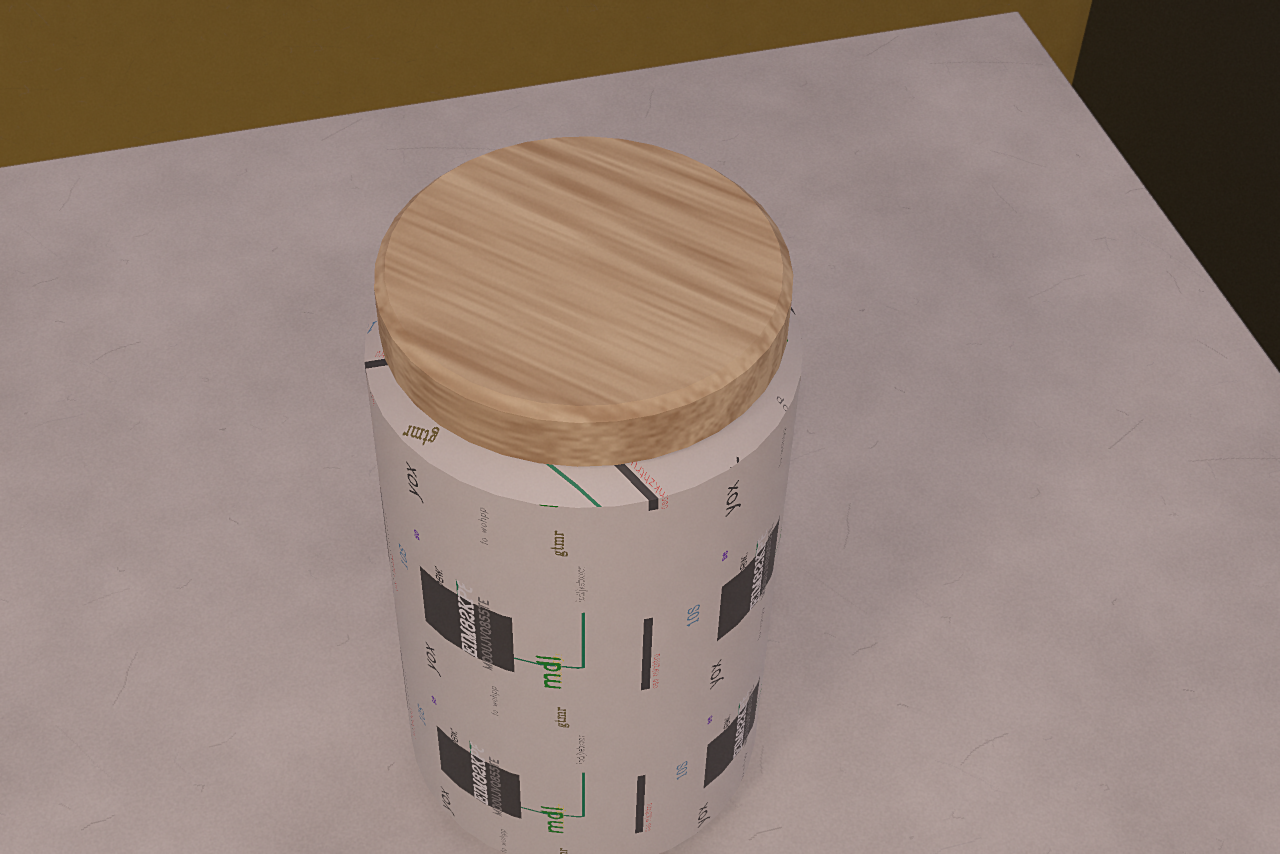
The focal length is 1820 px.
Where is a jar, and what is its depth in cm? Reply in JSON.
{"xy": [583, 486], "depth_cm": 31.4}
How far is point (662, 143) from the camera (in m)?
0.590
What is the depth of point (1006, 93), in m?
0.612
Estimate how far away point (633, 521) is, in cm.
31.9
